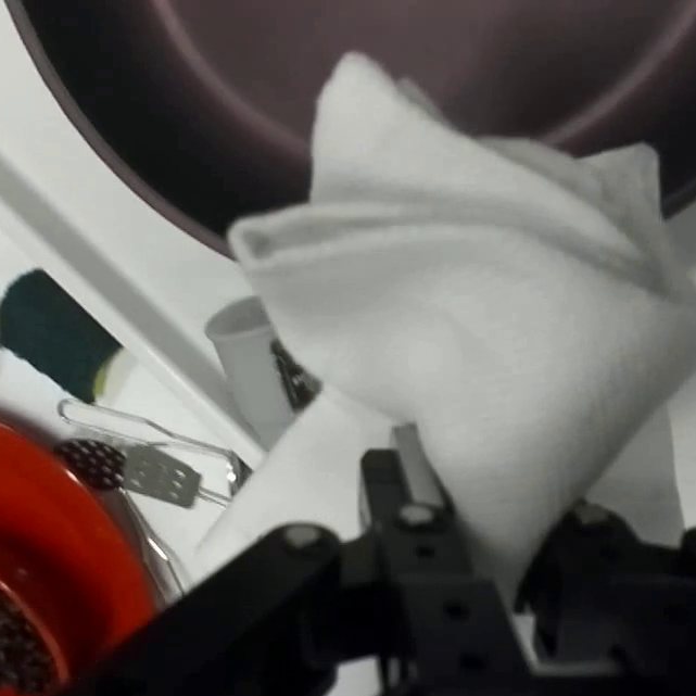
Of the two, the frying pan at [186, 79] and the dark green sponge at [55, 334], which one is farther back?
dark green sponge
Can u tell how long the dark green sponge at [55, 334] is
I need it in centimeters. Round it.
7
Between the dark green sponge at [55, 334] and the frying pan at [186, 79], what's the distance in centimeters? Round it.
15
